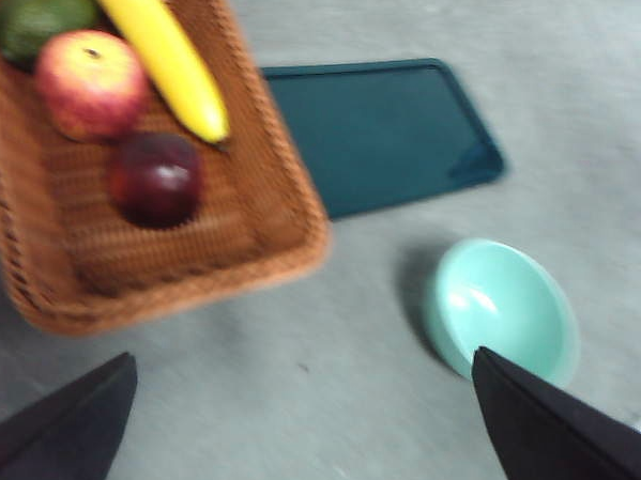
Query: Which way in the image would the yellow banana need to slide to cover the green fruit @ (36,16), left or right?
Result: left
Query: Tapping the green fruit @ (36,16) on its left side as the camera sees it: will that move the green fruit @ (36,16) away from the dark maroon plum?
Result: no
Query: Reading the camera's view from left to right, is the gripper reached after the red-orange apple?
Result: yes
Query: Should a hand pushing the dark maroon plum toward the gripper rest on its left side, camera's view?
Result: yes
